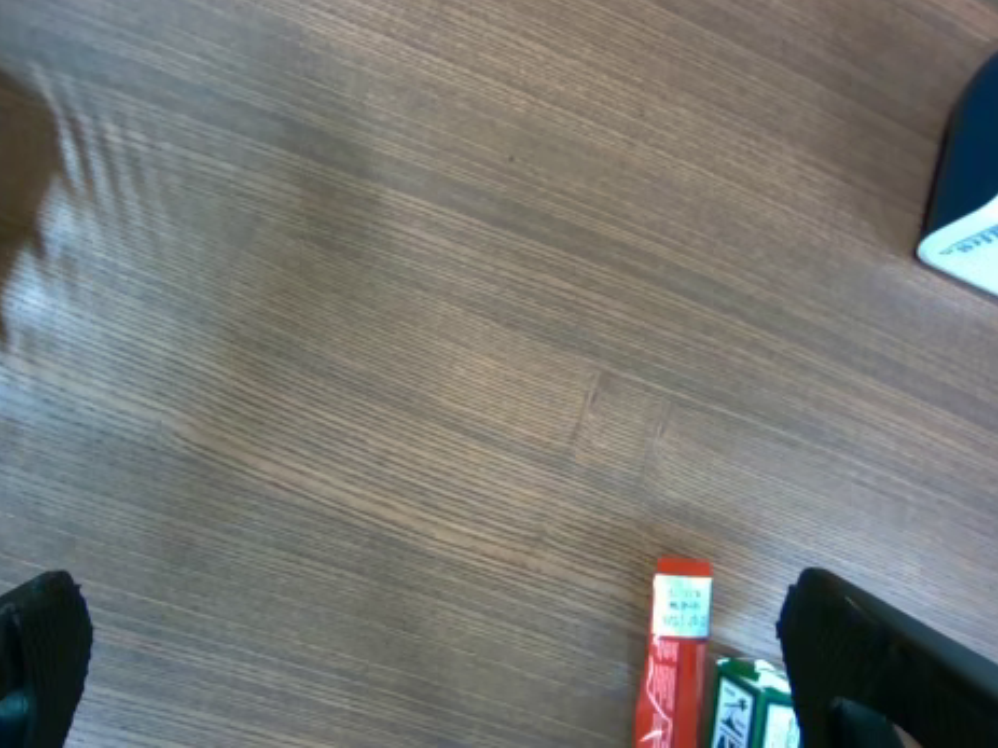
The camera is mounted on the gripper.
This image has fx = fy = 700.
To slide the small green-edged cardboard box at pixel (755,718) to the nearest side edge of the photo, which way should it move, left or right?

right

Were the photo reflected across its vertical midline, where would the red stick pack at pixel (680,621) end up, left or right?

left

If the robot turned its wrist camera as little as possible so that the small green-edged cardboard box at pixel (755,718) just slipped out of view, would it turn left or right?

left

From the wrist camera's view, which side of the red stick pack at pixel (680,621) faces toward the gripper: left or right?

left

